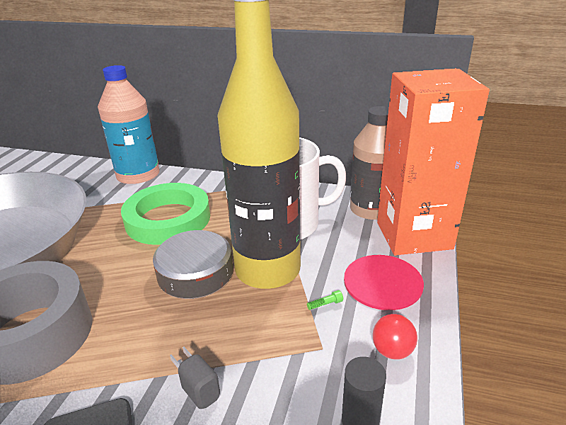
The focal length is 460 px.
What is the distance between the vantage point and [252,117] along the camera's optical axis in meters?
0.401

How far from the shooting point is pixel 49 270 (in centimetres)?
46.7

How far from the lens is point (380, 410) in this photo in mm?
354

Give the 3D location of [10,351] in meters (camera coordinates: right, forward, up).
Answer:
(-0.230, 0.393, -0.118)

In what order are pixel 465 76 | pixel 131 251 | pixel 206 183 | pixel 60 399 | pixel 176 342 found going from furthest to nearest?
pixel 206 183 → pixel 131 251 → pixel 465 76 → pixel 176 342 → pixel 60 399

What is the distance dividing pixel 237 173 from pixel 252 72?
9.2 centimetres

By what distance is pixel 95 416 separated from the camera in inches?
14.81

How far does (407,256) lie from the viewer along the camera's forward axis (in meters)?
0.547

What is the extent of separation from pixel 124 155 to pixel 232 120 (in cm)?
33.4

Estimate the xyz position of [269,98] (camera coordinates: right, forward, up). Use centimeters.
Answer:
(-1.2, 40.0, 9.8)

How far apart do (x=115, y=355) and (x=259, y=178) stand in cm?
21.4

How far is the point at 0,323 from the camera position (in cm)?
46.7

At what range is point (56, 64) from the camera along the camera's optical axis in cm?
99.5

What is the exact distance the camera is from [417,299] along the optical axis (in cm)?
48.4

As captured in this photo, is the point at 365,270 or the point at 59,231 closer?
the point at 365,270

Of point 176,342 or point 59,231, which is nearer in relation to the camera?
point 176,342

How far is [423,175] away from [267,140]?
0.600 ft

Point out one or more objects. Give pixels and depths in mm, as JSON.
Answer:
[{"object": "cylinder", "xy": [363, 392], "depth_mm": 332}, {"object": "coaster", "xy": [383, 282], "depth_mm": 505}, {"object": "can", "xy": [193, 264], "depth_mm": 488}, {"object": "box", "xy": [429, 157], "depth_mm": 480}]
